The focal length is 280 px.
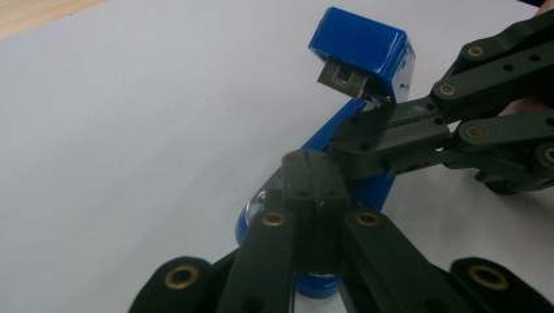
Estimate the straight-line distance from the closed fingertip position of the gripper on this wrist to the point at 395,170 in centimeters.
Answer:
3.6

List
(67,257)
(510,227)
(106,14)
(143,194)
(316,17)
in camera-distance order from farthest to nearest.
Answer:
(316,17) > (106,14) > (510,227) > (143,194) > (67,257)

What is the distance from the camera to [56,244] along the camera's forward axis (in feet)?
0.42

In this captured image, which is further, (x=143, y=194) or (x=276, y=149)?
(x=276, y=149)

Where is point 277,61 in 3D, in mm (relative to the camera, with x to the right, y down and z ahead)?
(0, -76, 227)

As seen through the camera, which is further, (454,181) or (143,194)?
(454,181)

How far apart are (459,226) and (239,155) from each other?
0.14 meters

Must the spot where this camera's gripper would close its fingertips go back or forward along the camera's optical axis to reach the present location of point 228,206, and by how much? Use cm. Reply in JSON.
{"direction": "forward", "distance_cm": 3.6}

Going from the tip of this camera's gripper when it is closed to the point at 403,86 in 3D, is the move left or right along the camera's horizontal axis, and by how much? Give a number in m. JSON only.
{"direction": "right", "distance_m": 0.039}

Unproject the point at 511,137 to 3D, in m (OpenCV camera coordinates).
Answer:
(0.078, -0.006, 0.093)

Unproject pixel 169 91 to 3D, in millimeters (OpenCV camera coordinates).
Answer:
(-73, -44, 191)

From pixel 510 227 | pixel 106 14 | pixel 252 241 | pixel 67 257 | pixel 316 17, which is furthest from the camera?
pixel 316 17

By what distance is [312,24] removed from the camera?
0.27 metres

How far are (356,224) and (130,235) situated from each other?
11.3 cm

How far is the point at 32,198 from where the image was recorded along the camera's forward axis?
13.7cm

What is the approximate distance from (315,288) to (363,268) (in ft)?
0.24

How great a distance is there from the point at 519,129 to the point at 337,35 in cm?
6.8

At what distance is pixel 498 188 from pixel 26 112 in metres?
0.29

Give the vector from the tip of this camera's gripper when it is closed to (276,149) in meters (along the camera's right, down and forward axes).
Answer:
(-0.010, -0.012, 0.063)

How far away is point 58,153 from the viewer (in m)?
0.15

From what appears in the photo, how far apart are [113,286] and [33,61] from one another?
16.5 centimetres

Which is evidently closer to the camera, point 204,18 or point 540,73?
point 540,73

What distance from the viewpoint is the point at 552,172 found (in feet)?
0.29

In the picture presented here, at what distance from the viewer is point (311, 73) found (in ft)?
0.74

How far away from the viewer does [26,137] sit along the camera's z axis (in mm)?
156

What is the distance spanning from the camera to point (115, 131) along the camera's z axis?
6.57 inches

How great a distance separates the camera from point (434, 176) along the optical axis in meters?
0.18
